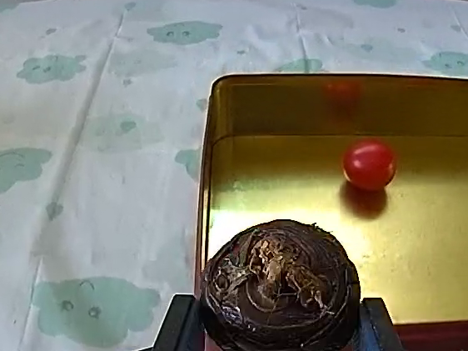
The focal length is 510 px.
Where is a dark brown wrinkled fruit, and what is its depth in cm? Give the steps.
Pixel: (280, 288)
Opposite edges: (204, 304), (359, 286)
Apparent size = sqrt((359 - 204)^2 + (304 - 286)^2) = 156 px
Physical size: about 3.6 cm
Distance from the camera = focal length * physical size / apparent size = 510 * 3.6 / 156 = 11.8 cm
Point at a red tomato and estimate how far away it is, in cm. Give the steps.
Pixel: (367, 163)
Opposite edges: (342, 165), (395, 165)
Apparent size = 395 - 342 = 53 px
Physical size: about 3.1 cm
Distance from the camera = focal length * physical size / apparent size = 510 * 3.1 / 53 = 29.8 cm
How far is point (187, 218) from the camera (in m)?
0.291
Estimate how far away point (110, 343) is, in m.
0.230
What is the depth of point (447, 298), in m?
0.257
